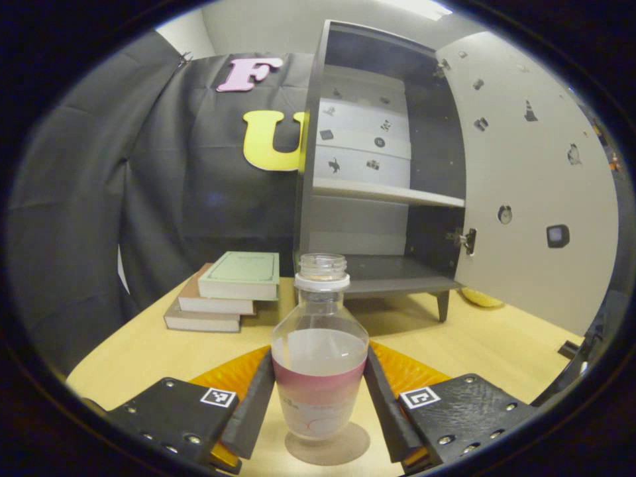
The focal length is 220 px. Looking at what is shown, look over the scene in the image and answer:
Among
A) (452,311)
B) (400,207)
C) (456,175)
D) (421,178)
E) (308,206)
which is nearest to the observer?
(308,206)

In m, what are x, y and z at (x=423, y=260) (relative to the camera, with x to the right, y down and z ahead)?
(0.294, 0.069, 0.533)

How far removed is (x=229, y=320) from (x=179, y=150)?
0.74 metres

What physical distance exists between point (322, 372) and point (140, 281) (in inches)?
35.65

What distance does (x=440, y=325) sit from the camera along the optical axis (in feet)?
1.34

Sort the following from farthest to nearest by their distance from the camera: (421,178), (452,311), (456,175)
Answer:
1. (421,178)
2. (452,311)
3. (456,175)

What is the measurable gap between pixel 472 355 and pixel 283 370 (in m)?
0.42

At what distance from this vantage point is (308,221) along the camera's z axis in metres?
0.32

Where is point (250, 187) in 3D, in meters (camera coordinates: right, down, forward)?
(-0.240, -0.209, 0.708)

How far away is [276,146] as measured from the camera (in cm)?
71.7

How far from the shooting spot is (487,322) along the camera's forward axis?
38.3cm

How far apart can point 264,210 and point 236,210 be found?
0.326ft

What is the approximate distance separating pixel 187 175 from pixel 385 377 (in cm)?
85.7

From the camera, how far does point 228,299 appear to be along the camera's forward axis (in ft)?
1.27

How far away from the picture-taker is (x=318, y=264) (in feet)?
0.35

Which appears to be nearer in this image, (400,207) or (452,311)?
(452,311)

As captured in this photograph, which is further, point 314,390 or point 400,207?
point 400,207

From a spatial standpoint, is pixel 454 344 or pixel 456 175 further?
pixel 456 175

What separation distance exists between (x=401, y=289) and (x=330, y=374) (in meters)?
0.31

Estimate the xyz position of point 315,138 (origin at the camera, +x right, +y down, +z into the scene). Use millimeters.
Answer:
(-4, -176, 293)

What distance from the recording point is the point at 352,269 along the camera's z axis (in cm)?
46.7

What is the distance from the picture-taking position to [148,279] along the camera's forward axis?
632 millimetres

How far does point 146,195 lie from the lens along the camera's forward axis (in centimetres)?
60.8
